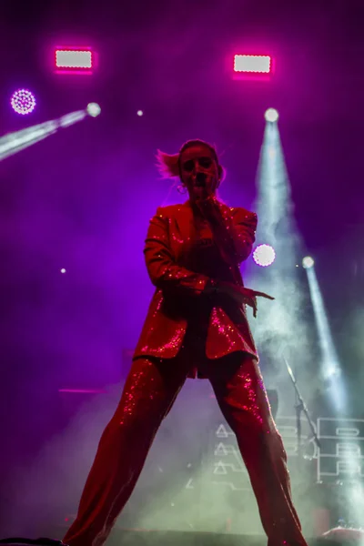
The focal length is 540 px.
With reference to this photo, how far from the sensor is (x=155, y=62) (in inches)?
338

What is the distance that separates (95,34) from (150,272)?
661cm

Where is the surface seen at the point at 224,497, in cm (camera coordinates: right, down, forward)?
(51, 272, 652)

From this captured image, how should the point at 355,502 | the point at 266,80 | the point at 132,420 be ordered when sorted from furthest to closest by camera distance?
the point at 266,80 > the point at 355,502 > the point at 132,420

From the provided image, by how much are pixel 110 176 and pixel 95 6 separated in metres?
2.80

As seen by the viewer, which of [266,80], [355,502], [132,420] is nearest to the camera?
[132,420]

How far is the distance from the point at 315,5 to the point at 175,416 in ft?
19.6

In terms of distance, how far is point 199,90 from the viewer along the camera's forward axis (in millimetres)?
8883

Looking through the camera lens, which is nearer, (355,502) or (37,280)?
(355,502)

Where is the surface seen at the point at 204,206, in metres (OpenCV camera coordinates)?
(0.12, -0.35, 2.79)

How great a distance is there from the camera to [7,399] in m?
8.39

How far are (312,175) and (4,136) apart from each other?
18.0ft

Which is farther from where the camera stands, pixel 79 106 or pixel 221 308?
pixel 79 106

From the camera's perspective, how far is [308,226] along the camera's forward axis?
10078 millimetres

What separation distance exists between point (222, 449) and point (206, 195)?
4783 millimetres

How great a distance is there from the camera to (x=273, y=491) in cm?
245

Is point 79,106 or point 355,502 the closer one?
point 355,502

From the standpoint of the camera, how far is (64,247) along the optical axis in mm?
9742

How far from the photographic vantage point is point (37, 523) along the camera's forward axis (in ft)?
20.8

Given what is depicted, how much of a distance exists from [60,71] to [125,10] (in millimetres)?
1559

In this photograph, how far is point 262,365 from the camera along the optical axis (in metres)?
8.55

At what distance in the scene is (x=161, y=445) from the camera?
677 cm

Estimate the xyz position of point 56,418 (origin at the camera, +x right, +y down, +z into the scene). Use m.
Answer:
(-1.73, 2.01, 7.45)
